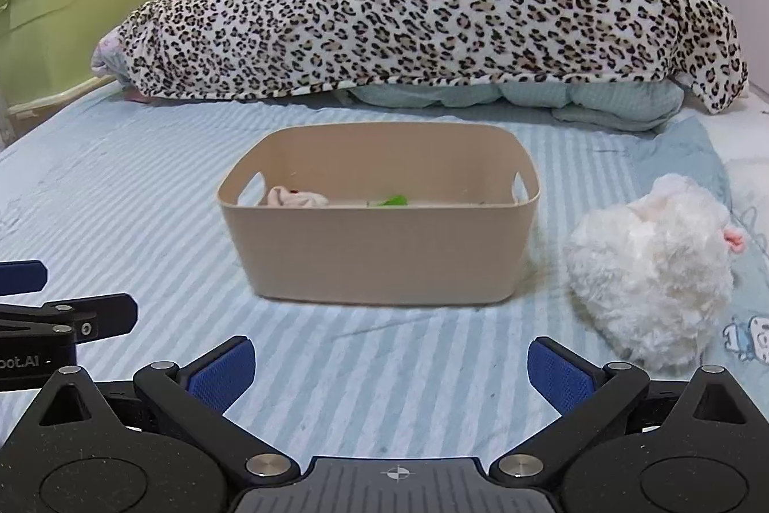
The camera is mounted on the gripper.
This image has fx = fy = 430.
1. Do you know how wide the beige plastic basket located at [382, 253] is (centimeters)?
26.9 cm
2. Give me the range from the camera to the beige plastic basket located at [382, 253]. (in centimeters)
36.0 cm
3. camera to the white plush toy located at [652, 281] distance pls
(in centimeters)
30.6 cm
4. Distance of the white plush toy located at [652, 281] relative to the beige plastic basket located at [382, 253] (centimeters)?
22.9 cm
